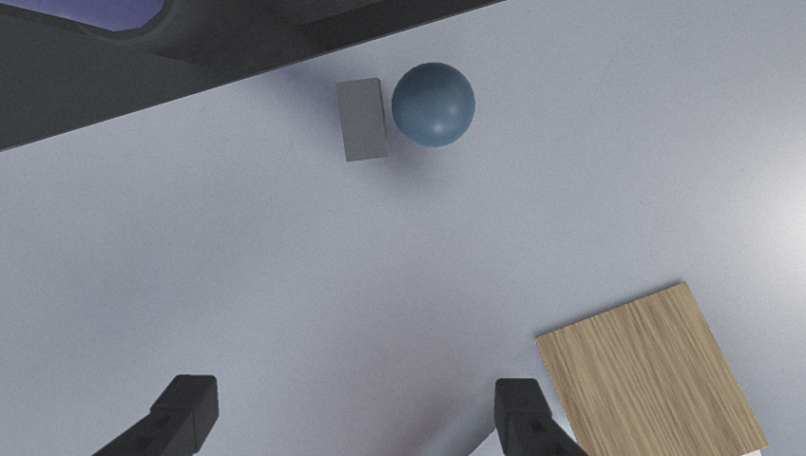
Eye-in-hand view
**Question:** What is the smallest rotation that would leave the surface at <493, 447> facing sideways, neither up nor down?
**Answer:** Around 14 degrees

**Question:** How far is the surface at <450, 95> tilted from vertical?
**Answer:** Around 66 degrees

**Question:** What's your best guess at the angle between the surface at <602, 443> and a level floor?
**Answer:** Around 27 degrees

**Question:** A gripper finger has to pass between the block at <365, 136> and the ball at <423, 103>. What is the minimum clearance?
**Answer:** Around 7 mm

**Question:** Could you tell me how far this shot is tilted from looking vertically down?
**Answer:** Around 10 degrees

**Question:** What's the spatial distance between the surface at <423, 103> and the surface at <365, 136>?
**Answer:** Around 51 mm

